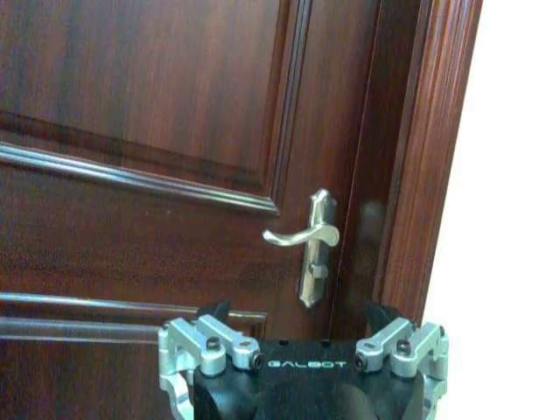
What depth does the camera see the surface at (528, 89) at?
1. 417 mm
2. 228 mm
1

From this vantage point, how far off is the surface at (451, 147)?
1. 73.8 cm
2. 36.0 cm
2

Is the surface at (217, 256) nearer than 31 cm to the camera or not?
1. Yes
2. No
2

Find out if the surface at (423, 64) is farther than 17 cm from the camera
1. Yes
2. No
1

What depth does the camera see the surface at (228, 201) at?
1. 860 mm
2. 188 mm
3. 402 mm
3

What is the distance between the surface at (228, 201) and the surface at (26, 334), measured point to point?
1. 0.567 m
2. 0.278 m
2

